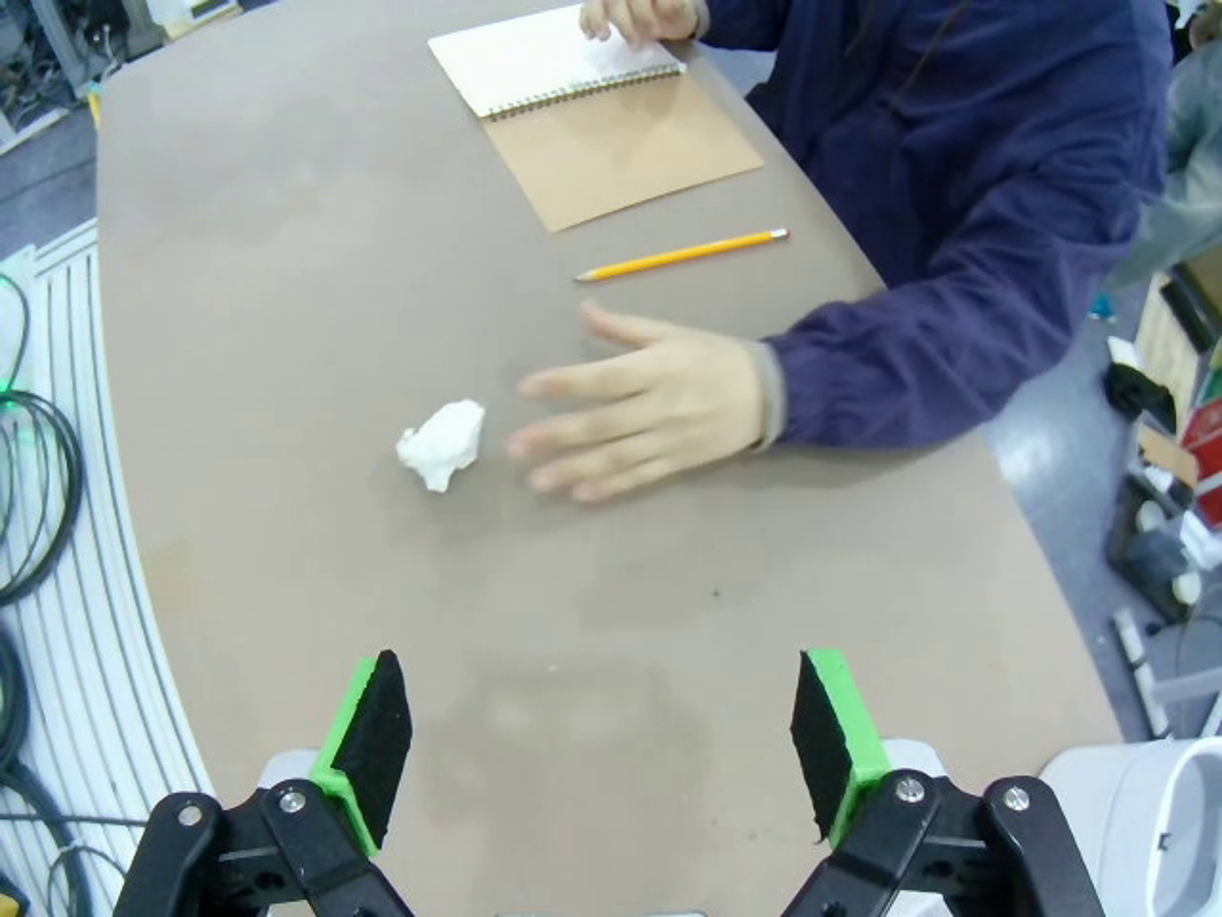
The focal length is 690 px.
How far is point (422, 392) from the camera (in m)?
0.448
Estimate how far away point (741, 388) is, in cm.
39.1
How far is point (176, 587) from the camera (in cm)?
38.5
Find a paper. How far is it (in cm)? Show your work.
Pixel: (443, 447)
Opposite edges: (415, 471), (479, 406)
Span in pixels = √((479 − 415)² + (471 − 406)²) = 91 px
Physical span ≈ 5.7 cm
Depth = focal length × physical span / span in pixels = 690 × 5.7 / 91 = 43.2 cm
